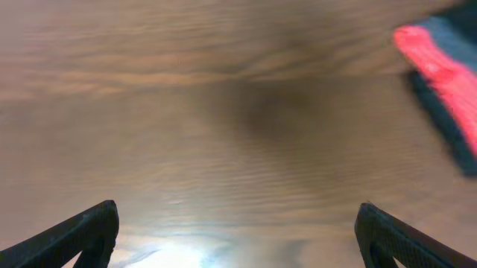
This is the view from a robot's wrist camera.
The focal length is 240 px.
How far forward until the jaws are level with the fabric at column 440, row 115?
about 19.4 cm

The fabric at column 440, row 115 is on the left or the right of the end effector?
right

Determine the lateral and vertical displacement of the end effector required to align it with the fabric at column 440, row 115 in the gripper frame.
23.7 cm right; 2.6 cm down

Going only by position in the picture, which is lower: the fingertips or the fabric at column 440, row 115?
the fingertips

